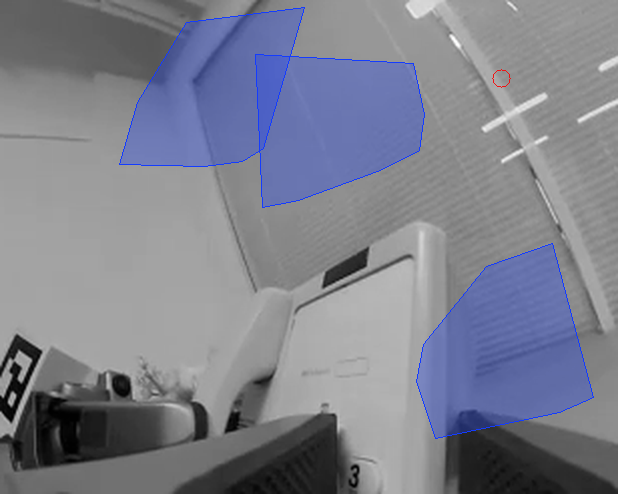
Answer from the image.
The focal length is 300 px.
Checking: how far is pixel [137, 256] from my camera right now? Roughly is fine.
Depth: 124cm.

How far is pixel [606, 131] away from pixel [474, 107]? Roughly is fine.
Around 33cm, point to point.

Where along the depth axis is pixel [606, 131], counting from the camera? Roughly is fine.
45cm.

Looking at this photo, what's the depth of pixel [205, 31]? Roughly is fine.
I'd estimate 143cm.

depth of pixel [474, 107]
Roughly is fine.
About 66cm.

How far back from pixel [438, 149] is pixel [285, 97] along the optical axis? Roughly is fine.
Pixel [285, 97] is 35cm farther back.

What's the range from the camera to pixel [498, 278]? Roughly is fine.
Maybe 65cm.

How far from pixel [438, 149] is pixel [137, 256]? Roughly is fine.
119cm or so.

